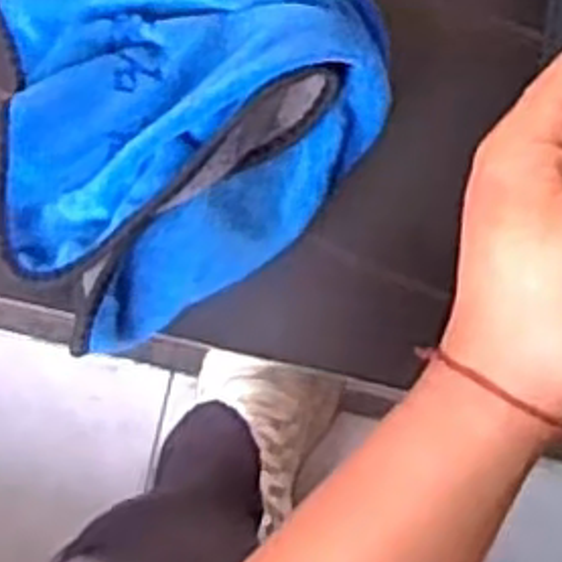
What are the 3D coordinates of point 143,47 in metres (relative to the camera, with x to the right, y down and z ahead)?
(-0.064, -0.109, 0.545)

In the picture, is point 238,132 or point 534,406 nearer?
point 534,406

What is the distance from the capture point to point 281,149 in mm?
540

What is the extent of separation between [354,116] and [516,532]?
0.61m

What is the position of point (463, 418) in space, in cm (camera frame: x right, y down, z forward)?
(5.8, 4.4, 38.5)

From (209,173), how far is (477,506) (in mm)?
197

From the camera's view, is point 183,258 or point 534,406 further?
point 183,258

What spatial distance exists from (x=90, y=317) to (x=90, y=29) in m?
0.14

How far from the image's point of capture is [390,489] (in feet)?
1.29

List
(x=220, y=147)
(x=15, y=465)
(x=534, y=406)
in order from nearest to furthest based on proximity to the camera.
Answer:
(x=534, y=406) → (x=220, y=147) → (x=15, y=465)

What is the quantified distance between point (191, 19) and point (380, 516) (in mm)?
261

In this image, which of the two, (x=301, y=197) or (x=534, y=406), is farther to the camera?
(x=301, y=197)

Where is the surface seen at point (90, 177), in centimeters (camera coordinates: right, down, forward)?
(-8.8, -4.8, 54.1)

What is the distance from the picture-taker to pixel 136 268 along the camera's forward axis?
1.750 feet

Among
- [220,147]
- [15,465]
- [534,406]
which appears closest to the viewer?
[534,406]

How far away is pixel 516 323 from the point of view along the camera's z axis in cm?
37.9

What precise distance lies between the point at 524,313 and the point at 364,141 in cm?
19.3

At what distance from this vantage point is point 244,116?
0.52 meters

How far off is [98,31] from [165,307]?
13.6 centimetres

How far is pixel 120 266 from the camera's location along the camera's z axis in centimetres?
51.6

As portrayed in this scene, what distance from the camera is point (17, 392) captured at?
99.6 centimetres

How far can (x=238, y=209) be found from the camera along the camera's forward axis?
544mm

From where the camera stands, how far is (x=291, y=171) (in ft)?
1.80
